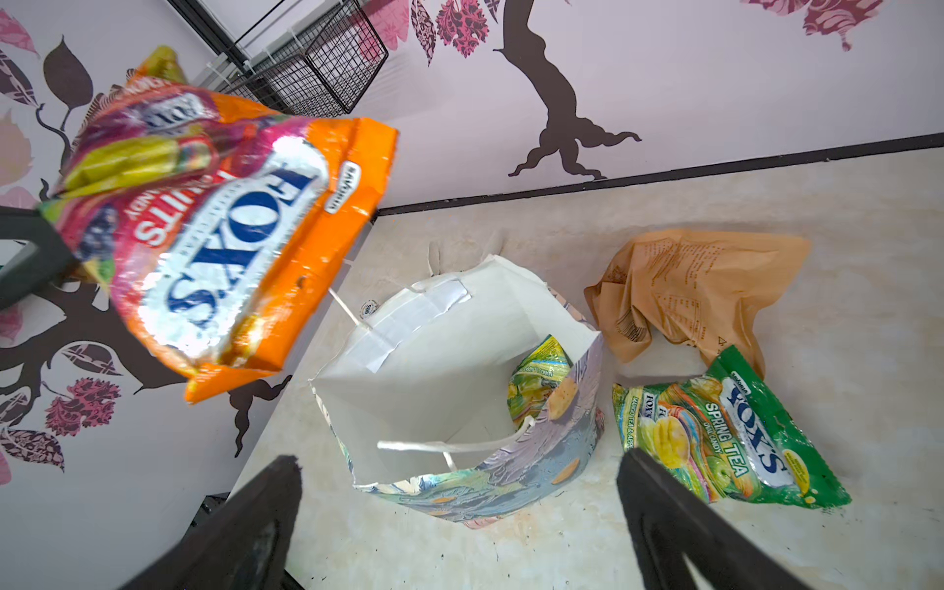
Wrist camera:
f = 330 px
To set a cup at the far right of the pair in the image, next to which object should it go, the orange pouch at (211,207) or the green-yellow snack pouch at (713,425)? the green-yellow snack pouch
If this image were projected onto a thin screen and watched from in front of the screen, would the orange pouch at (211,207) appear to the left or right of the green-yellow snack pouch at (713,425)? left
